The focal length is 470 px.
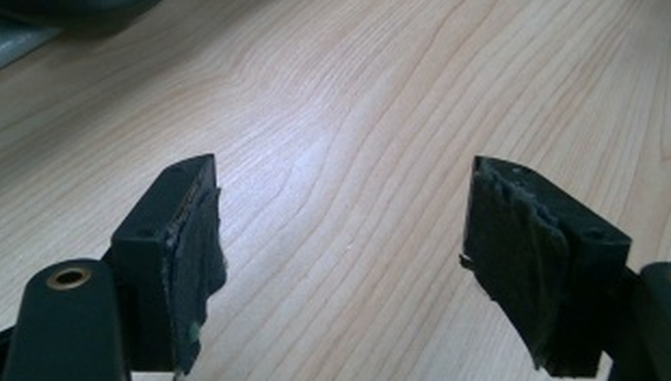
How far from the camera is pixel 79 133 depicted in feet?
0.53

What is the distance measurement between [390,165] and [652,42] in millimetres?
202

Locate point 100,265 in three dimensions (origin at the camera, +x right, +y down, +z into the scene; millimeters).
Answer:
(-36, 12, 69)

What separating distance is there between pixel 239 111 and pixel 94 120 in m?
0.05

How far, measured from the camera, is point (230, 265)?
155mm

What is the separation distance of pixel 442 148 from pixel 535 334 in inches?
5.07

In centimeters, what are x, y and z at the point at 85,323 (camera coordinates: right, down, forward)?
(-3.2, 1.7, 5.8)

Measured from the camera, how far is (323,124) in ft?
0.63

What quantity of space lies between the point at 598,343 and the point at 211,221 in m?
0.07

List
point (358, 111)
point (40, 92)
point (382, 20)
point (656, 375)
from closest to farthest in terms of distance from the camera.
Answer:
1. point (656, 375)
2. point (40, 92)
3. point (358, 111)
4. point (382, 20)

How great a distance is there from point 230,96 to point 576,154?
160mm

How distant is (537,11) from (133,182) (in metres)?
0.24

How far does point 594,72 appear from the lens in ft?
0.85

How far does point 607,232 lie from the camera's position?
7.5 centimetres

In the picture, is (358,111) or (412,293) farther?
(358,111)

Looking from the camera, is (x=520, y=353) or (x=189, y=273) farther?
(x=520, y=353)

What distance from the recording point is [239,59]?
19.5 cm

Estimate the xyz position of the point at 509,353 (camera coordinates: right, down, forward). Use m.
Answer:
(0.060, 0.057, 0.170)

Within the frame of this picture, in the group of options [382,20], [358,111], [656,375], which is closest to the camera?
[656,375]

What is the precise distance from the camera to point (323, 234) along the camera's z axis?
170mm

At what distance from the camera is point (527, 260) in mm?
85

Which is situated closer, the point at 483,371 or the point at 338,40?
the point at 483,371

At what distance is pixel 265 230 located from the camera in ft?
0.54
